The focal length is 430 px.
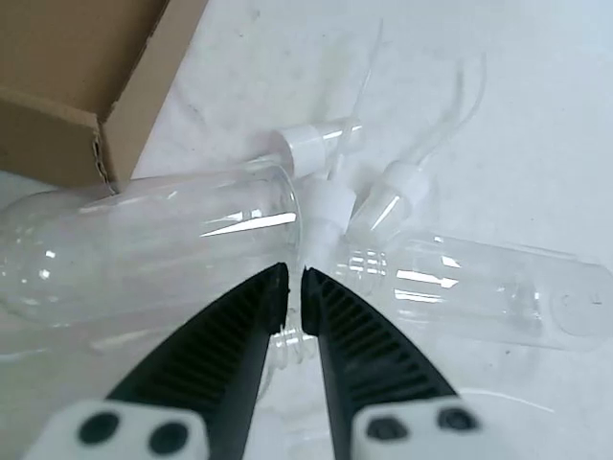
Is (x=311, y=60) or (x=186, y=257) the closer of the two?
(x=186, y=257)

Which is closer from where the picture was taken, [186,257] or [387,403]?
[387,403]

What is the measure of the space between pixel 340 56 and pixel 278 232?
0.117m

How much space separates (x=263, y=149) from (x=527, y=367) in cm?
15.8

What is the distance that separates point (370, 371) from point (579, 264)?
0.190m

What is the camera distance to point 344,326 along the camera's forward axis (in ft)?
0.364

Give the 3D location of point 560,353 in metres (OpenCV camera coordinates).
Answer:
(0.118, 0.059, 0.208)

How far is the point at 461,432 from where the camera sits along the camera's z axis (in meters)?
0.074

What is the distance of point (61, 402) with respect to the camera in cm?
14.9

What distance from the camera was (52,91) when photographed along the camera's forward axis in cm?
18.4

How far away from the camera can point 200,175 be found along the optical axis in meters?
0.188

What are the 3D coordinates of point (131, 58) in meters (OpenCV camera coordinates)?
(-0.085, -0.080, 0.203)

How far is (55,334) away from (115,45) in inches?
5.23

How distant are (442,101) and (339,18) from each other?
0.077 metres

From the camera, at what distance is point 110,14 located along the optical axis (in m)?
0.209

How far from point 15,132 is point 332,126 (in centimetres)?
13.3

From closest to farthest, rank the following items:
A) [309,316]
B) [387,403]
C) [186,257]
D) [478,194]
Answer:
[387,403]
[309,316]
[186,257]
[478,194]

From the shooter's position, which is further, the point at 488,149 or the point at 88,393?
the point at 488,149

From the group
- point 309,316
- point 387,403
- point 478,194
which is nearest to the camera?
point 387,403

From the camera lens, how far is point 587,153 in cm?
26.9

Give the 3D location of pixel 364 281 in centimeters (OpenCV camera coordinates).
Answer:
(2.3, 2.3, 19.2)

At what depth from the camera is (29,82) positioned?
0.597ft

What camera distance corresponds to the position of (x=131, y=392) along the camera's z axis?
0.277 ft
